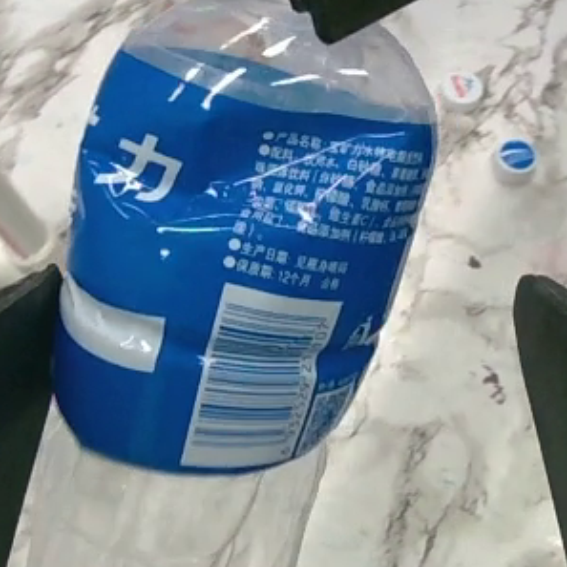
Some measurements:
1. What's the blue label seen at x=245, y=230's width in mm? Answer in a sentence.
The real width of the blue label seen at x=245, y=230 is roughly 58 millimeters.
2. Please give distance of the blue label seen at x=245, y=230 from the white cap seen at x=516, y=159. Report lengths in mm. Answer in a sentence.
The distance from the blue label seen at x=245, y=230 to the white cap seen at x=516, y=159 is 439 millimeters.
3. What's the depth of the white cap seen at x=516, y=159 in this frame in mm? Answer in a sentence.
In this image, the depth of the white cap seen at x=516, y=159 is roughly 533 millimeters.
